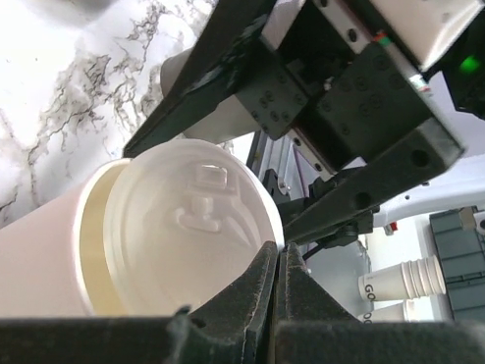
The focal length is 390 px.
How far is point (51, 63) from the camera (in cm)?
27.2
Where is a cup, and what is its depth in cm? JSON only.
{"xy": [407, 281], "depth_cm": 85.0}
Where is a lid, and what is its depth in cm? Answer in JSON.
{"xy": [189, 218], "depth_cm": 17.5}
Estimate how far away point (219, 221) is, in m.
0.17
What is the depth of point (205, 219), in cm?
17.4
